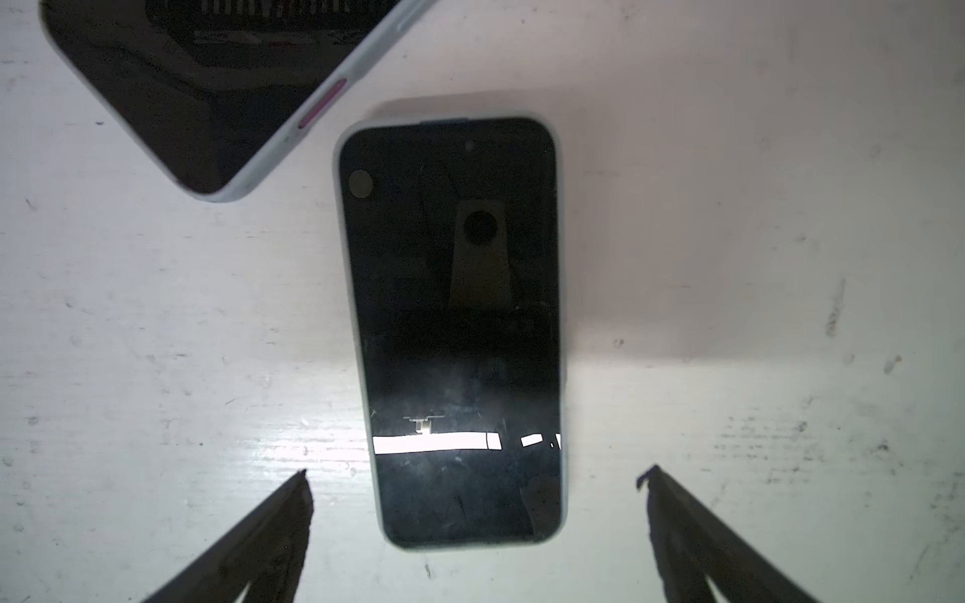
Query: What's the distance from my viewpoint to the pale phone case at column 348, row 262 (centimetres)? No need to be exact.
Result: 12 centimetres
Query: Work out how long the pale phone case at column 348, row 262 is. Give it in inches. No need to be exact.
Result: 6 inches
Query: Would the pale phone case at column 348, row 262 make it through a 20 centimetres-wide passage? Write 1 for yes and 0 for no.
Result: 1
